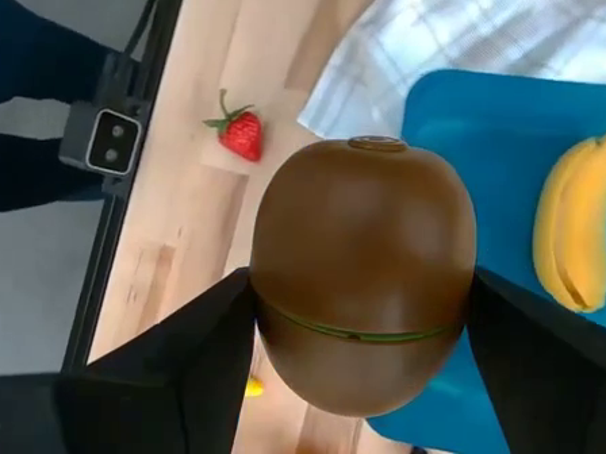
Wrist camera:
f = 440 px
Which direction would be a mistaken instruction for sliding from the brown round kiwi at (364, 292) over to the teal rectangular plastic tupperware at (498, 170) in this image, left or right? left
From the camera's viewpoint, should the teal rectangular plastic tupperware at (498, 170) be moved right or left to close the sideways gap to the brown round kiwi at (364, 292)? left
